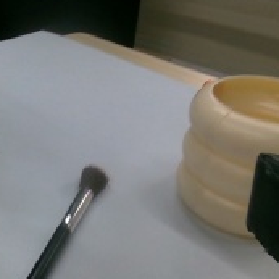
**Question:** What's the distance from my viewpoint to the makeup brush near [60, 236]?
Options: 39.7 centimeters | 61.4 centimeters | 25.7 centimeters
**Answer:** 25.7 centimeters

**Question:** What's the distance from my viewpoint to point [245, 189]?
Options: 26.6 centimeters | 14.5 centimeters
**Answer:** 26.6 centimeters

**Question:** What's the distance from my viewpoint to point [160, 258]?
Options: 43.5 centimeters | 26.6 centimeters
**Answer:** 26.6 centimeters

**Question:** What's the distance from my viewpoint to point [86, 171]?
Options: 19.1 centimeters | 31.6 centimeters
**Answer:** 31.6 centimeters

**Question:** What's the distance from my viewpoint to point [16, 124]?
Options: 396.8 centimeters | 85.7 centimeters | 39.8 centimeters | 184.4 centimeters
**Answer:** 39.8 centimeters

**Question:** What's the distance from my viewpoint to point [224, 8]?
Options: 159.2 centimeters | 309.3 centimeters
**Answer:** 159.2 centimeters

